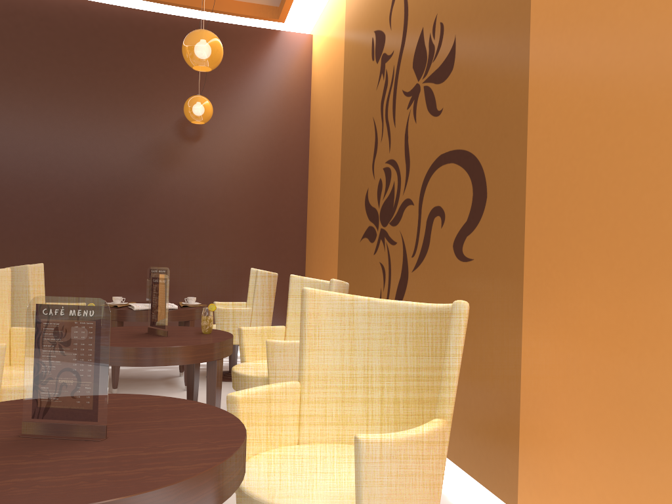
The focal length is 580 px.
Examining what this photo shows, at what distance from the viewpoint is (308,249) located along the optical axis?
267 inches

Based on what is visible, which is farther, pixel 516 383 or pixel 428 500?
pixel 516 383

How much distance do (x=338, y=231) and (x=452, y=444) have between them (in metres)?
2.75

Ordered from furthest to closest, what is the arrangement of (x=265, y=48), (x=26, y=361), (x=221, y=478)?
1. (x=265, y=48)
2. (x=26, y=361)
3. (x=221, y=478)

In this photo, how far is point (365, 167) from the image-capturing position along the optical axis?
4.66 m

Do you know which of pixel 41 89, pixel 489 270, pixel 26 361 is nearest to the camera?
pixel 26 361

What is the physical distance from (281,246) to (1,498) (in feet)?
19.0

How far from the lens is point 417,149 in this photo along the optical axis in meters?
3.60

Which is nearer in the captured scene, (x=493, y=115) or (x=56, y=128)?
(x=493, y=115)

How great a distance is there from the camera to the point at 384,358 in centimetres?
208

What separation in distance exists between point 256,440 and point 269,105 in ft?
17.7

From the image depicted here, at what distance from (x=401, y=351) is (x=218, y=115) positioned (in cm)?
522

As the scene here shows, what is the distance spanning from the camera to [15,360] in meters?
3.34

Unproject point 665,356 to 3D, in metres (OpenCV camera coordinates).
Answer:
(0.96, 0.31, 1.70)

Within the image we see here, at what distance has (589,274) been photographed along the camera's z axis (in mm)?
2026

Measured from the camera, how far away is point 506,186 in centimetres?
257

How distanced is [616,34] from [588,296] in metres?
0.89

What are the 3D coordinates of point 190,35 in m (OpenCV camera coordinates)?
(-1.04, -1.56, 4.18)

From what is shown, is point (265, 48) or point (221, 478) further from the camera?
point (265, 48)

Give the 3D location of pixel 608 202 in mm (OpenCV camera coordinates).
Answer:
(911, -166, 1949)

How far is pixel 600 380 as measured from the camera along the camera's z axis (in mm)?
1954

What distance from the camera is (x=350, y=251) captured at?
16.4ft

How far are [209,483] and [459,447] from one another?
6.55ft
